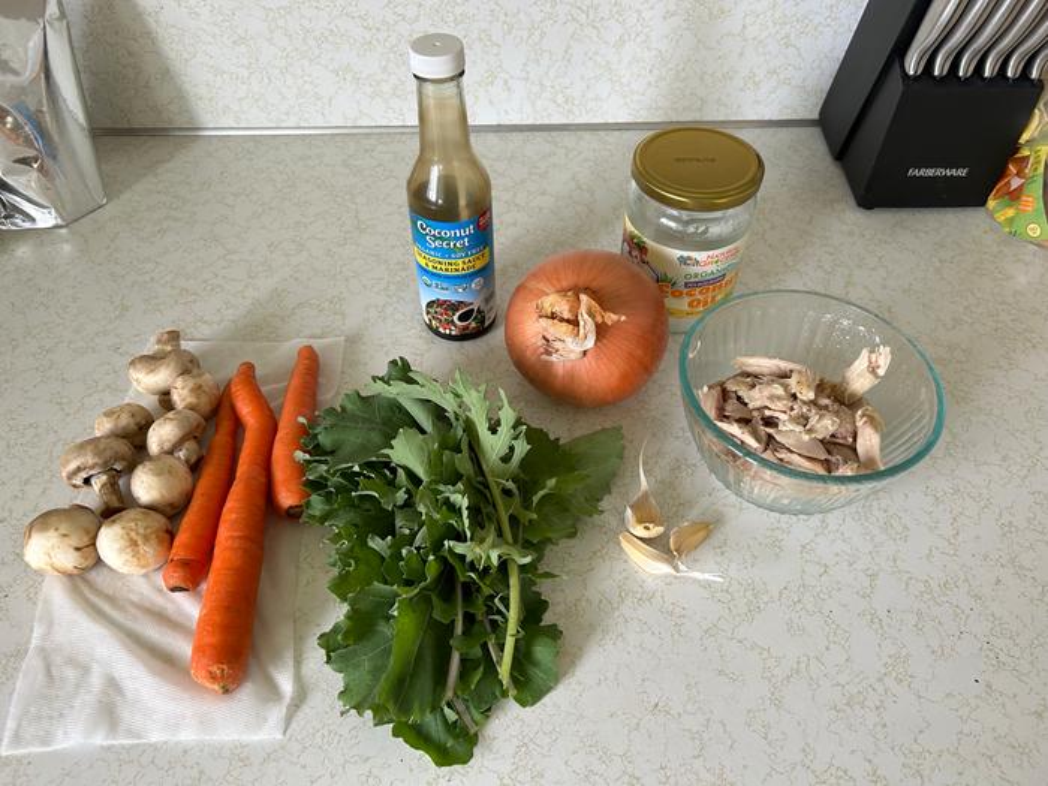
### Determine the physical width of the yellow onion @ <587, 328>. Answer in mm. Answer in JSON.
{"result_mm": 99}

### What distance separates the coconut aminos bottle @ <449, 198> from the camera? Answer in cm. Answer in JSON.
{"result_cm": 68.7}

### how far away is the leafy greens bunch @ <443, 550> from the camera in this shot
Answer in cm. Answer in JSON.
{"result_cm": 59.1}

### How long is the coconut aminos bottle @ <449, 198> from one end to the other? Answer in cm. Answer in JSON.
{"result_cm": 18.7}

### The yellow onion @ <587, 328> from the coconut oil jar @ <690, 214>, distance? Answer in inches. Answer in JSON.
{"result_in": 4.1}

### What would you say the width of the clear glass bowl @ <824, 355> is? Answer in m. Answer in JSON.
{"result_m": 0.169}

